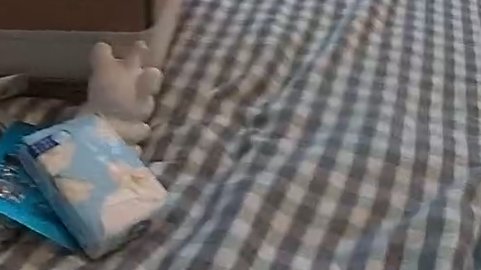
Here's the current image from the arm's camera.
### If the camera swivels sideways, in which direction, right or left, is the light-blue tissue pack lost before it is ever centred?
right

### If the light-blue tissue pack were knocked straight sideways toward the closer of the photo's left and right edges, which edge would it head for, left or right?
left

